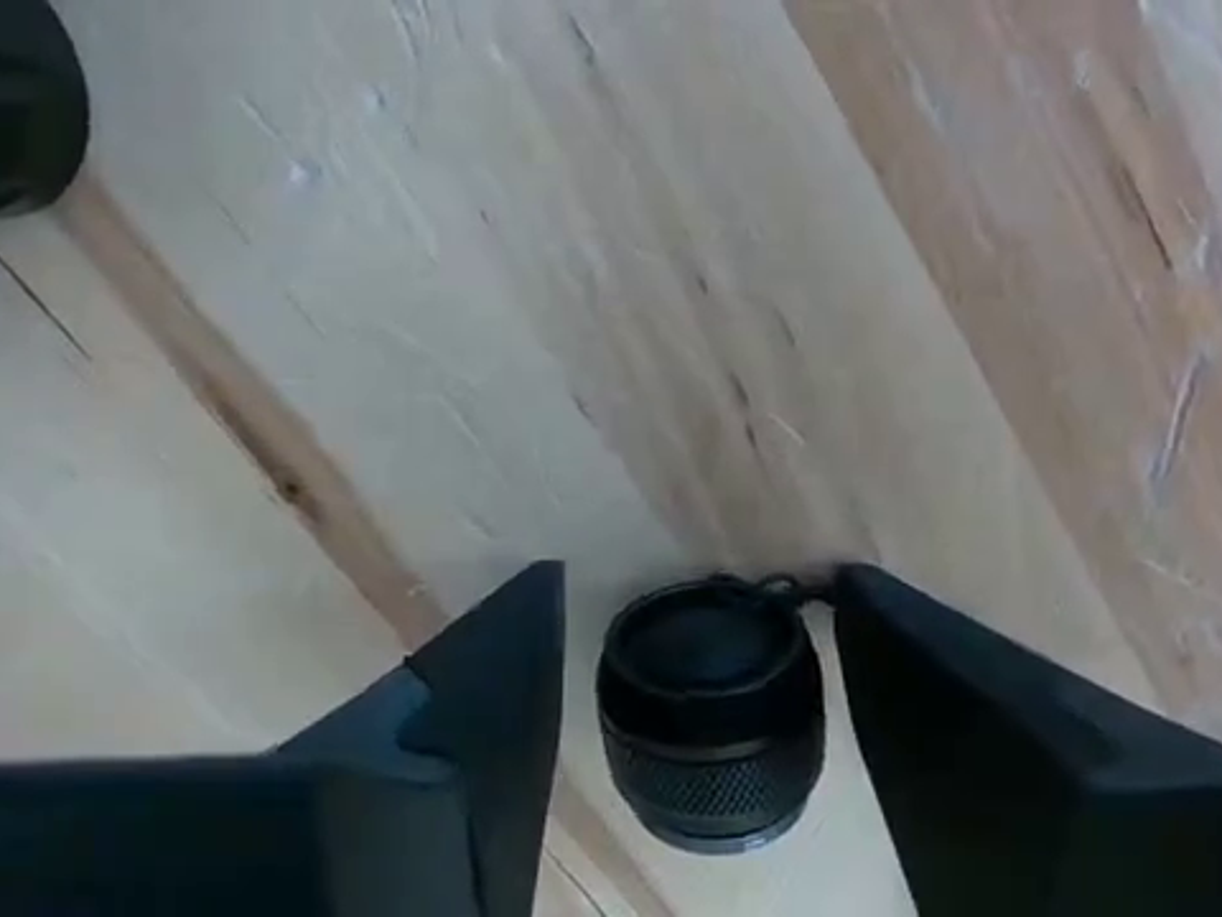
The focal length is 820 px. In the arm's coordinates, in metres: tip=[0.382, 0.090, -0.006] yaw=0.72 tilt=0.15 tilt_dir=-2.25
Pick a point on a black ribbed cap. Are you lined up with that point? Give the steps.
Black ribbed cap: at (706, 719)
Spot straight below the gripper: (721, 566)
Gap right in the image ≈ 0.000 m
Gap up in the image ≈ -0.012 m
Image right, in the arm's axes = (cos(yaw), sin(yaw)) = (cos(0.72), sin(0.72)) = (0.752, 0.659)
Image up, in the arm's axes = (-sin(yaw), cos(yaw)) = (-0.659, 0.752)
Move = gap right · image right + gap up · image up = 0.000 · (0.752, 0.659) + (-0.012) · (-0.659, 0.752) = (0.008, -0.009) m
New position = tip + move = (0.382, 0.090) + (0.008, -0.009) = (0.390, 0.081) m
Distance to move = √(0.008² + (-0.009)²) = 0.012 m
Lined up (within 0.02 m)? 0.012 < 0.02, so yes
